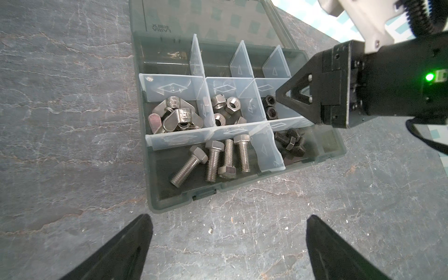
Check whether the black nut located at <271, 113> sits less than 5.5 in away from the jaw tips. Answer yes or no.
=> no
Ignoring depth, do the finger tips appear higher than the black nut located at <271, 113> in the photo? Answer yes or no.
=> no
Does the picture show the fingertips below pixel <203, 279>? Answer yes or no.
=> no
